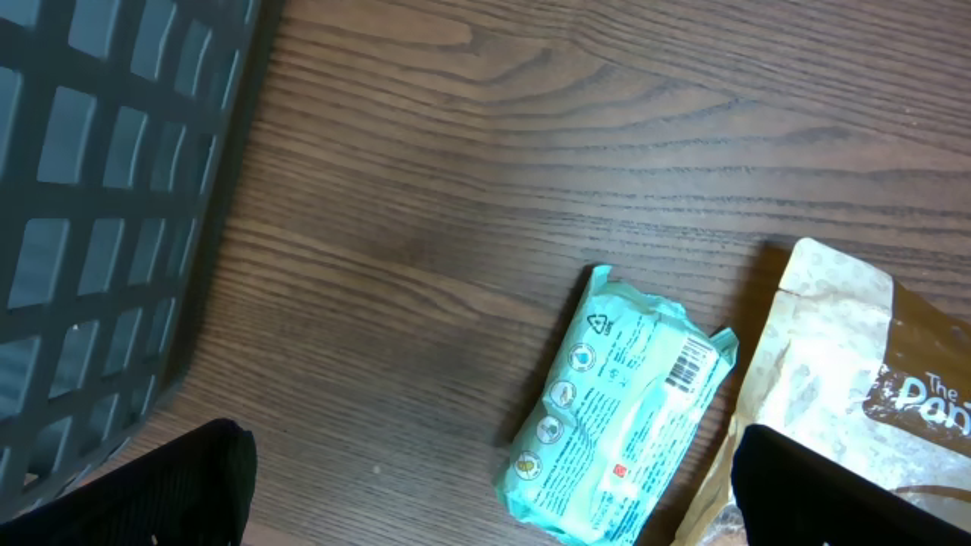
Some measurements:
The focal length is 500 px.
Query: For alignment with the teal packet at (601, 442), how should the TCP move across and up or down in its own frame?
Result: right 5.3cm and down 9.8cm
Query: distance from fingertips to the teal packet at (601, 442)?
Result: 14.9cm
